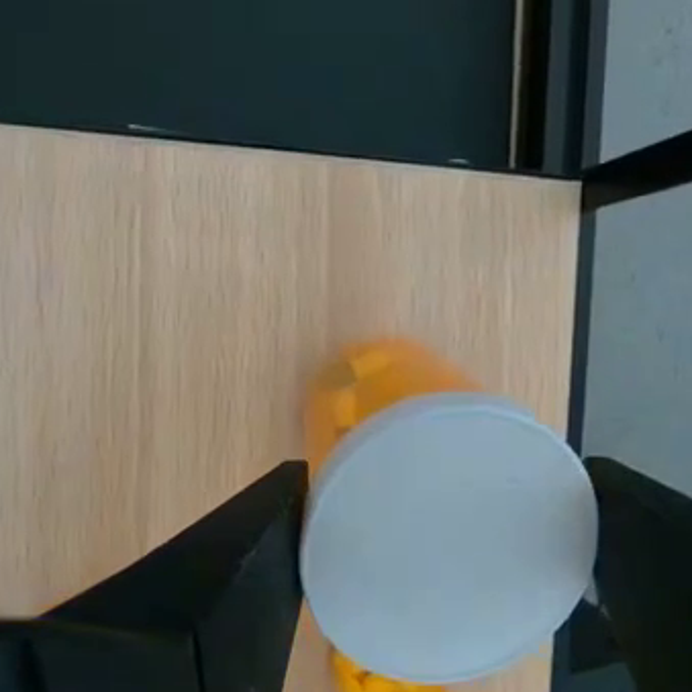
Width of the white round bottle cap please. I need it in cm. 4.3 cm
